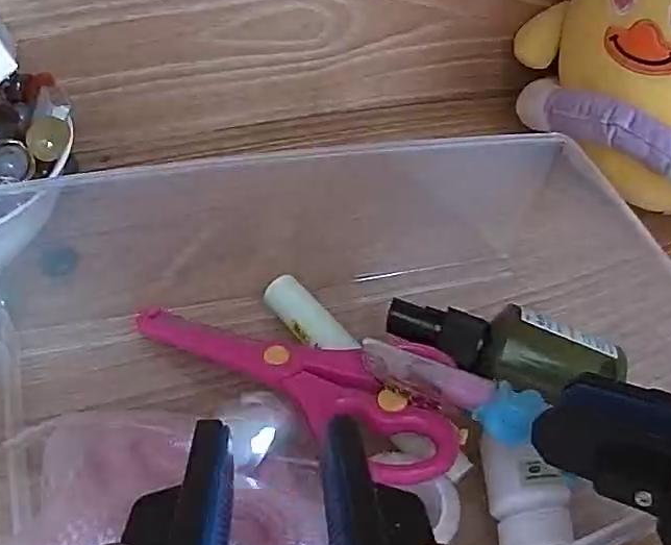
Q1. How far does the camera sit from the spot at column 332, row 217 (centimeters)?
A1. Approx. 25.1 cm.

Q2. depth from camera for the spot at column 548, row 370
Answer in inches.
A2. Approx. 8.7 in.

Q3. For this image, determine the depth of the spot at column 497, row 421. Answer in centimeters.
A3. Approx. 18.7 cm.

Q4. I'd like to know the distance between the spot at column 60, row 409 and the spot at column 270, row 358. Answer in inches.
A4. Approx. 3.2 in.

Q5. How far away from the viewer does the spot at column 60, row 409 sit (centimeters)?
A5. Approx. 21.9 cm.

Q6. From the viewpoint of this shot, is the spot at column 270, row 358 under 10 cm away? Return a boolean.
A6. False

